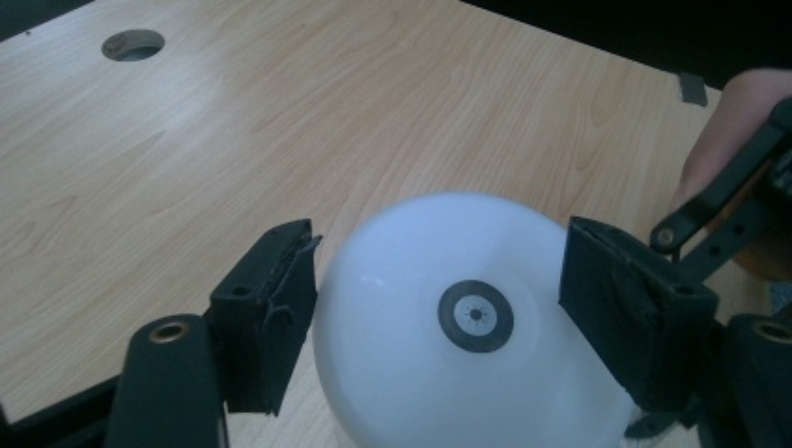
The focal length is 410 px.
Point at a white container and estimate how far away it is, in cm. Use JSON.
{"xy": [443, 378], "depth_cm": 8.0}
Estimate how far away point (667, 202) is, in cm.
29.3
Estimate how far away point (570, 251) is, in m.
0.090
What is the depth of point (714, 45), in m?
0.449
